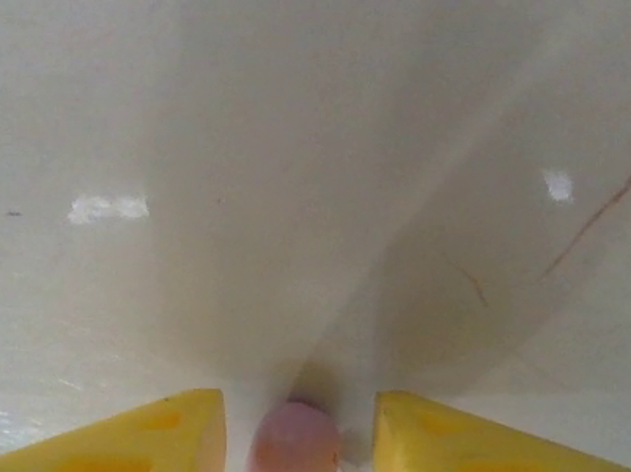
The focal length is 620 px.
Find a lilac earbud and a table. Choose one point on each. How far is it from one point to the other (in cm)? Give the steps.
Lilac earbud: pixel (291, 468), depth ≈ 9.1 cm
Table: pixel (263, 57), depth ≈ 7.3 cm
Difference in the image plane ≈ 5.7 cm
Depth difference = 9.1 - 7.3 = 1.8 cm
Straight-line distance = sqrt(difference in the image plane^2 + depth difference^2) = sqrt(5.7^2 + 1.8^2) = 6.0 cm
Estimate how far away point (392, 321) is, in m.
0.091
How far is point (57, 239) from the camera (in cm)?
8.9
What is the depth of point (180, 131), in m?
0.079
